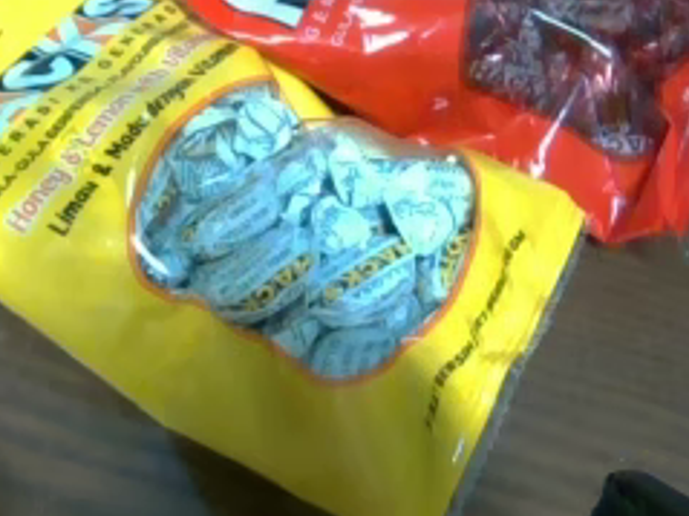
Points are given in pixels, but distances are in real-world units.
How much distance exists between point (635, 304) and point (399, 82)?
0.285ft

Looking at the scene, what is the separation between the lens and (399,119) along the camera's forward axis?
9.82 inches

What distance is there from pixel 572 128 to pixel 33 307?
5.69 inches

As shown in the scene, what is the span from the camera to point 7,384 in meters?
0.198

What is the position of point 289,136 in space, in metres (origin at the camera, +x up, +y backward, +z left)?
(0.026, -0.204, 0.012)

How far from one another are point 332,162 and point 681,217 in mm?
105

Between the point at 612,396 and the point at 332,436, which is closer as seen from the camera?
the point at 332,436

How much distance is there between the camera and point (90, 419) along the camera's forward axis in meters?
0.201

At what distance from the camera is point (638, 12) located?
26.7 centimetres

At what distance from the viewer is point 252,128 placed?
0.201 meters

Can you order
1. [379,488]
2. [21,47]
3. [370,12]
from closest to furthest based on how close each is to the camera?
[379,488]
[21,47]
[370,12]

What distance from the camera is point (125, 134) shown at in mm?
200

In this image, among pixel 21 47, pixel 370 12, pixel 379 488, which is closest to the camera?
pixel 379 488

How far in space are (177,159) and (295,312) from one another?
0.040 m

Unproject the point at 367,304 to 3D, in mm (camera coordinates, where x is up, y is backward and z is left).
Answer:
(-9, -193, -4)

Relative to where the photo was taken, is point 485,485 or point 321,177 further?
point 485,485

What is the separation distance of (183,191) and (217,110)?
0.022 m

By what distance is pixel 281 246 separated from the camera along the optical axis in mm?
191

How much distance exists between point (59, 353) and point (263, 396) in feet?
0.163

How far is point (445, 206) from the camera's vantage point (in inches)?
8.39

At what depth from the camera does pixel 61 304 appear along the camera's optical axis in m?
0.193

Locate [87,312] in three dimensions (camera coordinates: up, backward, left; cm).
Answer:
(-1.2, -19.2, 5.4)

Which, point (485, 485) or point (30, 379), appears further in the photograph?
point (485, 485)
